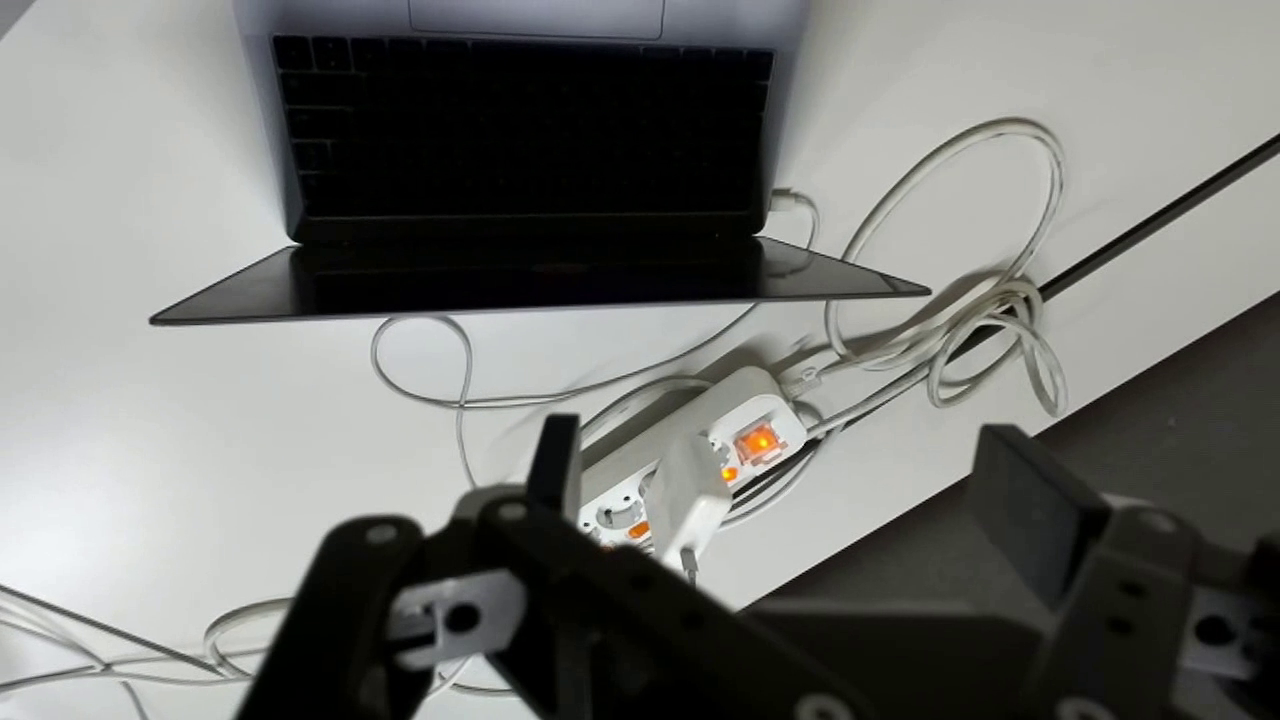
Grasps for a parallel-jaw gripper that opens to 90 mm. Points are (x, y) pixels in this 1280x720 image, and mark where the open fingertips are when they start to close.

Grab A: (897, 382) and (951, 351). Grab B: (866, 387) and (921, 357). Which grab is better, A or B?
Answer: A

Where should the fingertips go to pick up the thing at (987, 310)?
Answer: [[898, 347], [986, 329]]

